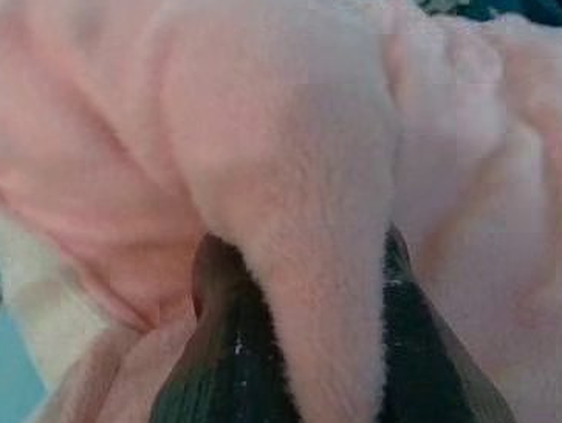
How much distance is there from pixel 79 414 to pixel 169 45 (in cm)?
5.9

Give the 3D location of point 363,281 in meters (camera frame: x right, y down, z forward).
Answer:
(0.008, 0.007, 0.063)

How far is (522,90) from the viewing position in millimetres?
149

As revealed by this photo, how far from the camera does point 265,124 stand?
0.068 m

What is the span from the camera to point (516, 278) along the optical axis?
0.113 m

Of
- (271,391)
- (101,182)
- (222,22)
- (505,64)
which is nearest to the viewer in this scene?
(271,391)

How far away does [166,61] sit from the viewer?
0.280 ft

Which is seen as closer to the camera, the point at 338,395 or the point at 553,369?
the point at 338,395

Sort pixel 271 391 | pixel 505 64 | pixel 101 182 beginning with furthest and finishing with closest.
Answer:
1. pixel 505 64
2. pixel 101 182
3. pixel 271 391

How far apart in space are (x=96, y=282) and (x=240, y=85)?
2.56 inches

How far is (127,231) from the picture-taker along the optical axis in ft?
0.366

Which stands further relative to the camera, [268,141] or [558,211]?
[558,211]

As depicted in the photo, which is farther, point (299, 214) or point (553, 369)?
point (553, 369)

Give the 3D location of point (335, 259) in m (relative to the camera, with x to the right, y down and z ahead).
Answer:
(0.005, 0.005, 0.063)

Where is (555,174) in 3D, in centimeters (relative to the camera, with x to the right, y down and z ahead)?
(5.7, -0.8, 13.1)

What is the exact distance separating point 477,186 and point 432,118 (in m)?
0.018

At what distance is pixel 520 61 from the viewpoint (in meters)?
0.155

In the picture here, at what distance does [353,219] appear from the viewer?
0.211 feet

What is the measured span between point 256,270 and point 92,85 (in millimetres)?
50

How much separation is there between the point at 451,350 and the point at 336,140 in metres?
0.024

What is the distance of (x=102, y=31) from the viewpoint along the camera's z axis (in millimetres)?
98

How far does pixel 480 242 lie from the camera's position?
11.7 centimetres
